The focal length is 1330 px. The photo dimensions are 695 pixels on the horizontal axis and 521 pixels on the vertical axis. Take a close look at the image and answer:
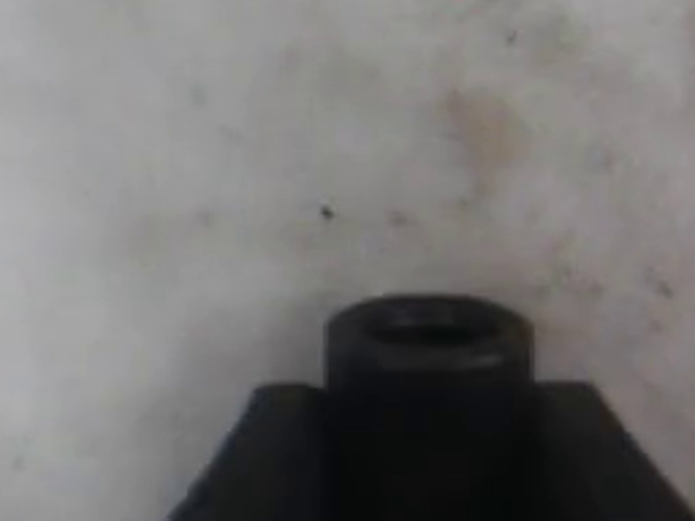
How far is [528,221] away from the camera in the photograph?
13.0cm

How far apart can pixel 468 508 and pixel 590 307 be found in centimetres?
3.3

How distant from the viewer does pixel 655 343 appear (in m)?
0.135

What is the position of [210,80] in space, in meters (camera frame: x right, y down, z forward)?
(-0.013, -0.017, 0.125)

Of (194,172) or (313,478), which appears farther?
(194,172)

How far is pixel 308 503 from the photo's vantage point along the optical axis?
0.325 ft

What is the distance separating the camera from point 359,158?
5.04 inches

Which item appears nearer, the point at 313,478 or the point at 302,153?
the point at 313,478

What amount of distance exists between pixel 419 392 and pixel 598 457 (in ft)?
0.047

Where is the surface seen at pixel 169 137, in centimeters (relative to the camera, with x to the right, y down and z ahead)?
(-1.7, -1.2, 12.7)

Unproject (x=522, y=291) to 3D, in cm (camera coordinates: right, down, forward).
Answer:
(1.7, 0.3, 13.3)

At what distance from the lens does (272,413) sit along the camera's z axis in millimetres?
110

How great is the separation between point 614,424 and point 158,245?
1.87 inches

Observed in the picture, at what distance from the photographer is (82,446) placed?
136mm

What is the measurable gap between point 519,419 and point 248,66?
0.042 metres

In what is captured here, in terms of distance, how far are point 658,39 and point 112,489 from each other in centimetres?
6.9

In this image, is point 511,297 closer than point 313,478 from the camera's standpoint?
No

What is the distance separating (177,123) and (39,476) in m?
0.038

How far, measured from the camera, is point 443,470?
107 mm

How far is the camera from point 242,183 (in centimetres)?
12.8

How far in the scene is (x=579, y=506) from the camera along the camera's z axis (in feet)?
0.314
